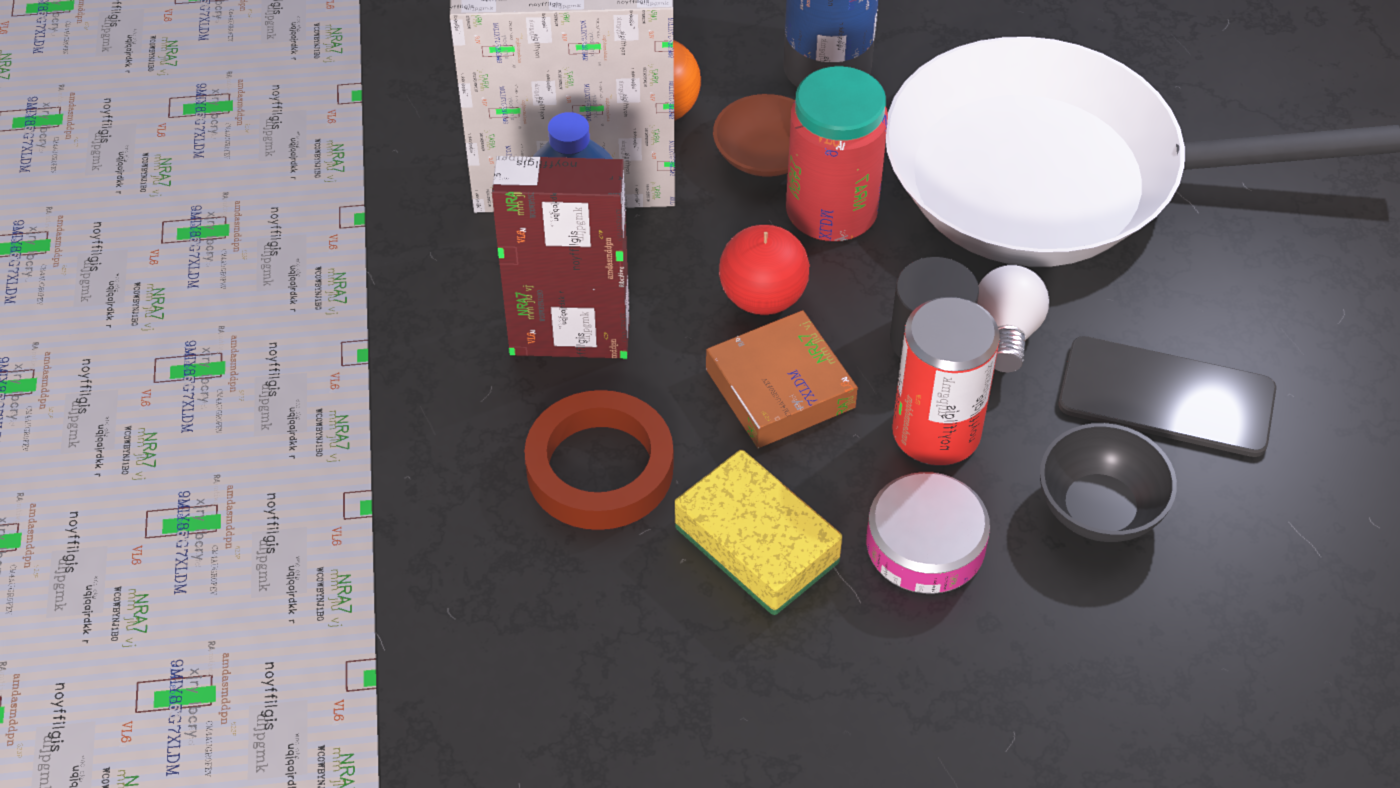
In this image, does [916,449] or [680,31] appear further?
[680,31]

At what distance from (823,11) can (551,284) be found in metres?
0.35

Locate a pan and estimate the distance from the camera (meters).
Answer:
(1060, 149), 1.703 meters

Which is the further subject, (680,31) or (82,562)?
(82,562)

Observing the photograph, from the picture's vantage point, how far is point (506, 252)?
1.48 m

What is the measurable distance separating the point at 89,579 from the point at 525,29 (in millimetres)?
1193

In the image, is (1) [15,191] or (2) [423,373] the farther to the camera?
(1) [15,191]

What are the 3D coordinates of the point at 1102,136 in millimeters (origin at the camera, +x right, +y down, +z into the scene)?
(336, -215, 1712)

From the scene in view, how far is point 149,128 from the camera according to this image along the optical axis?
2871mm

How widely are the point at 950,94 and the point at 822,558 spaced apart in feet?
1.59

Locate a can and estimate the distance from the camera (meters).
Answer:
(944, 380), 1.427 meters

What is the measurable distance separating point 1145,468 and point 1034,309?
5.86 inches

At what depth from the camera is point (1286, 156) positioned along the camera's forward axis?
64.37 inches

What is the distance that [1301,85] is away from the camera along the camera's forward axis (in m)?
1.75

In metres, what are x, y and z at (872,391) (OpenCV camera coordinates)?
(0.131, -0.002, 1.554)

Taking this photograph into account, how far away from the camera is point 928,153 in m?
1.70

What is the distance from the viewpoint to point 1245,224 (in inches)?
65.28

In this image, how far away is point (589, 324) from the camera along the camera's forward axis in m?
1.54

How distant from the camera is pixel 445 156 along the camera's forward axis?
1701 millimetres
